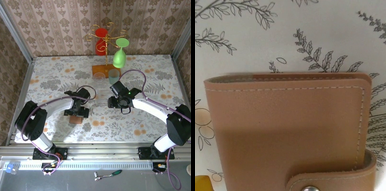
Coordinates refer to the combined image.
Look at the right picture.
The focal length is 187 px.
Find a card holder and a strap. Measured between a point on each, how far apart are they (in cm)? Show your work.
Card holder: at (290, 138), depth ≈ 8.5 cm
Strap: at (337, 183), depth ≈ 8.7 cm
Gap in the image plane ≈ 3.1 cm
Depth gap = 8.7 - 8.5 = 0.2 cm
Distance = sqrt(gap in the image plane^2 + depth gap^2) = sqrt(3.1^2 + 0.2^2) = 3.1 cm
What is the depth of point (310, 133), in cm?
8.4
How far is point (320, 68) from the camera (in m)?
0.09
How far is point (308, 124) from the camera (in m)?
0.08
